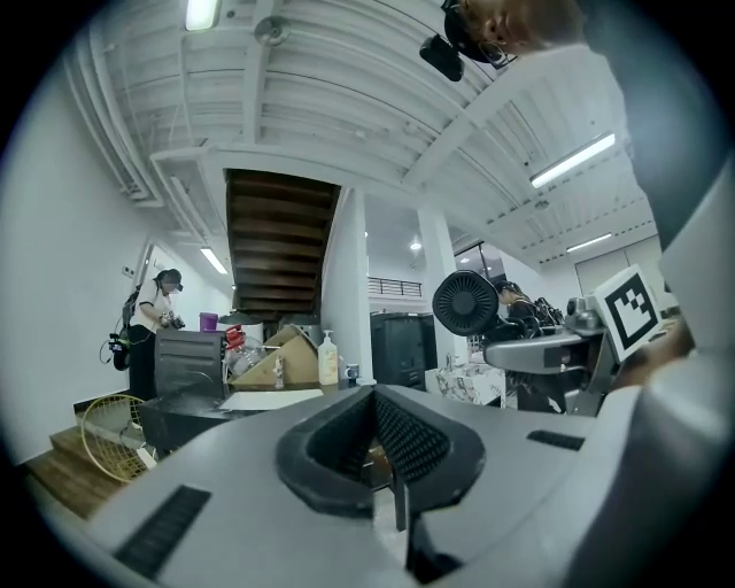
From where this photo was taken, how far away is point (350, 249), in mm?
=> Somewhere near 1694mm.
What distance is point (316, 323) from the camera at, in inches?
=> I'd say 82.3in.
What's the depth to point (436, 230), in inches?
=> 69.7in, roughly.
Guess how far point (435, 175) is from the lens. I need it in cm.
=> Approximately 177.6cm.
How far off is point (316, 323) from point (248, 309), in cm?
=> approx 155.3cm
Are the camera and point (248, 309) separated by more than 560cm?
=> no
